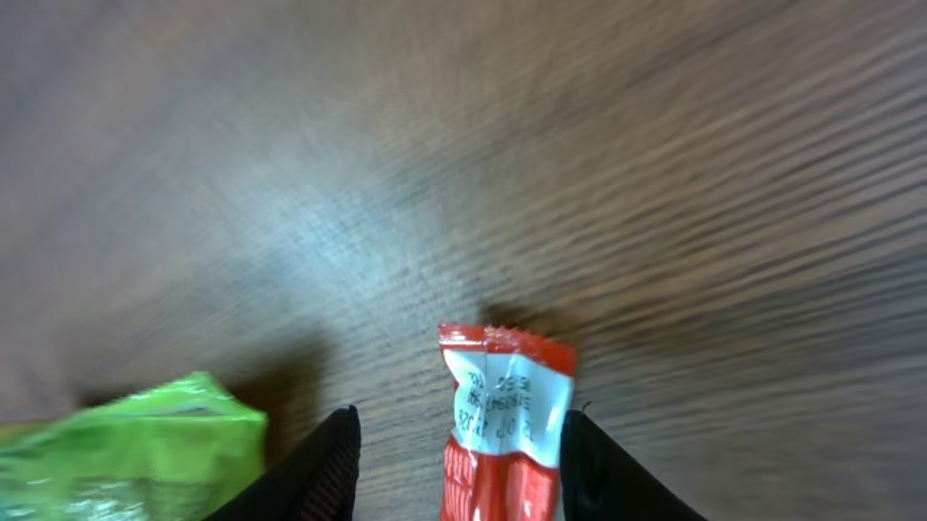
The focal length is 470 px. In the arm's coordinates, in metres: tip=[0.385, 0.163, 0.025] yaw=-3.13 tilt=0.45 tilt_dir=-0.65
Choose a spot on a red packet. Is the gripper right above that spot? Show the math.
Red packet: at (513, 368)
Going straight down, the gripper lands at: (479, 403)
Gap right in the image: about 0.006 m
Gap up in the image: about 0.008 m
Image right, in the arm's axes = (cos(yaw), sin(yaw)) = (cos(-3.13), sin(-3.13)) = (-1.000, -0.012)
Image up, in the arm's axes = (-sin(yaw), cos(yaw)) = (0.012, -1.000)
Move = gap right * image right + gap up * image up = 0.006 * (-1.000, -0.012) + 0.008 * (0.012, -1.000) = (-0.006, -0.008) m
Goal = tip + move = (0.385, 0.163) + (-0.006, -0.008) = (0.379, 0.155) m
Distance to move = sqrt((-0.006)^2 + (-0.008)^2) = 0.010 m
Lined up (within 0.02 m)? 0.010 < 0.02, so yes
